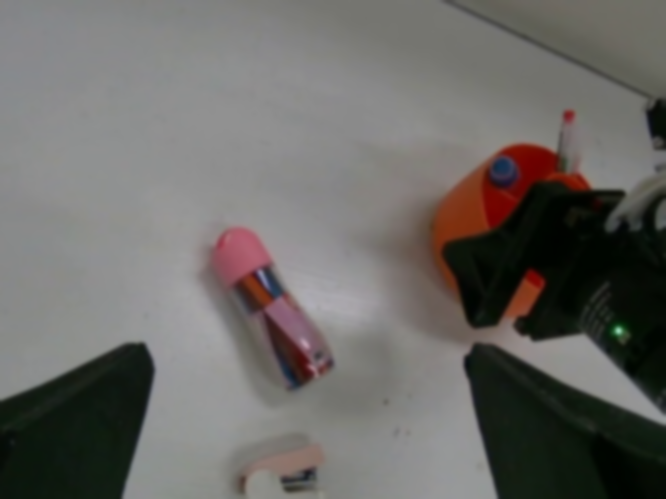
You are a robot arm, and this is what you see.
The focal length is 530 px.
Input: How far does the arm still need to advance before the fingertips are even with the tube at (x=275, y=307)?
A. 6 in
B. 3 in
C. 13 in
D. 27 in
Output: A.
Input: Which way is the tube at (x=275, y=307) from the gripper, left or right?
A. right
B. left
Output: B.
